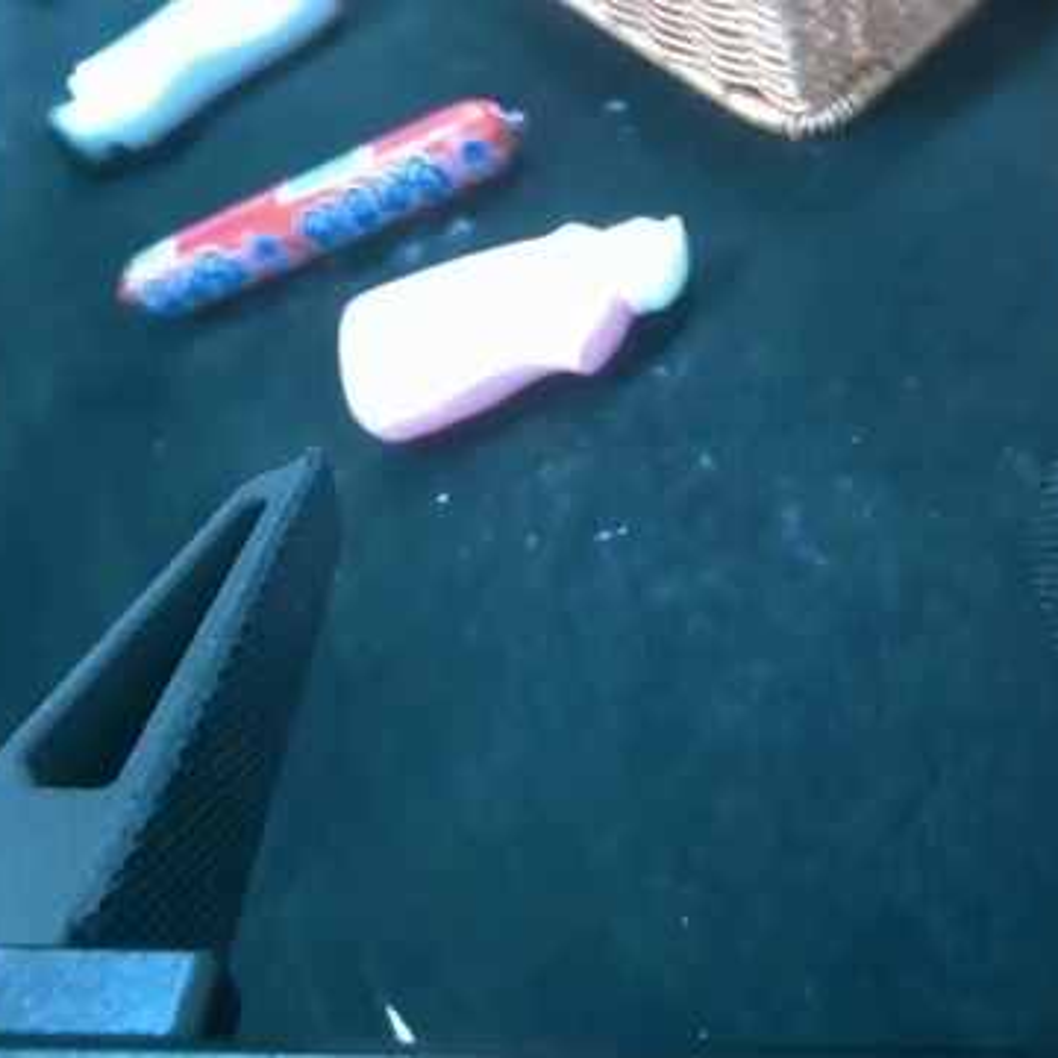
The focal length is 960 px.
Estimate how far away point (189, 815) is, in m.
0.087
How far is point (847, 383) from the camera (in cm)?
28.2
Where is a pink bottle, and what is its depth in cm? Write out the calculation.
Location: (486, 318)
Edges: (343, 383), (689, 253)
Size in the image = √((689 − 343)² + (383 − 253)²) = 370 px
Real size ≈ 12.1 cm
Distance from the camera = focal length × real size / size in the image = 960 × 12.1 / 370 = 31.4 cm
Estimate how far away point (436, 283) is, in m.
0.317
